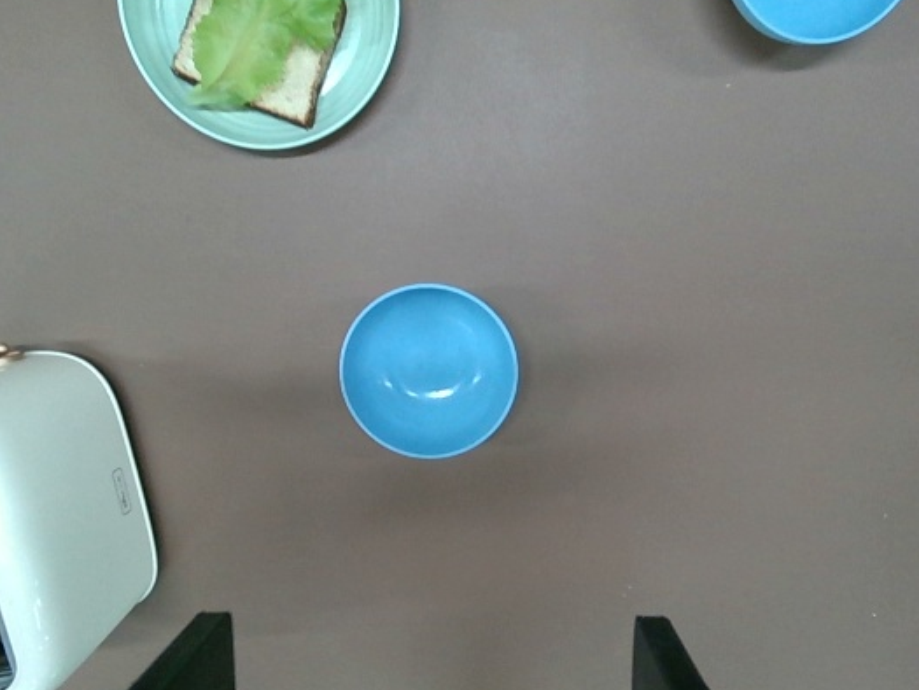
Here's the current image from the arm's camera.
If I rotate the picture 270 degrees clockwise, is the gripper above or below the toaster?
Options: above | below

above

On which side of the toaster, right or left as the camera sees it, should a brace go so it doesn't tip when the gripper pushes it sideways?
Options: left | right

left

